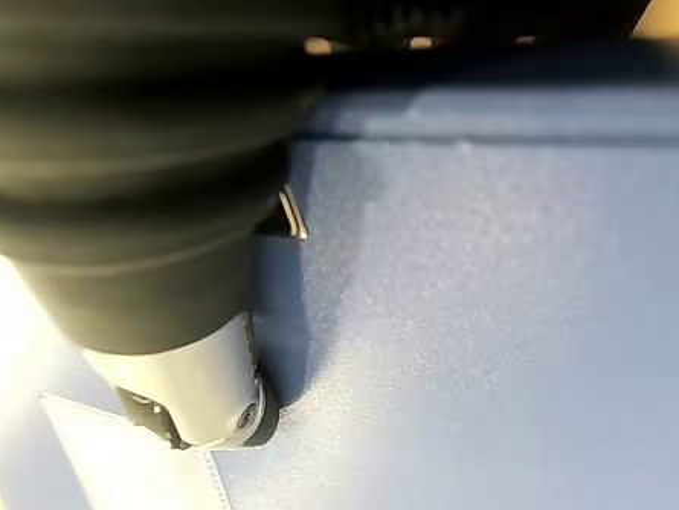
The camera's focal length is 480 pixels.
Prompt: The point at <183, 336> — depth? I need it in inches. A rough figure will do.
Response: Depth: 3 in.

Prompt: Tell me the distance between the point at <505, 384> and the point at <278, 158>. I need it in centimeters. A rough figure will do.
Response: Straight line: 4 cm.

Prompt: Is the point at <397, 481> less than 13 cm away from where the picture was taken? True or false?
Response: True.

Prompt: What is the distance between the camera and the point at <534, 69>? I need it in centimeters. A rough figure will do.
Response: It's about 6 cm away.

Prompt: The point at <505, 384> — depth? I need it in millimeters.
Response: Looks like 67 mm.

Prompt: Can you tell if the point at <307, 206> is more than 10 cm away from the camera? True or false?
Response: False.

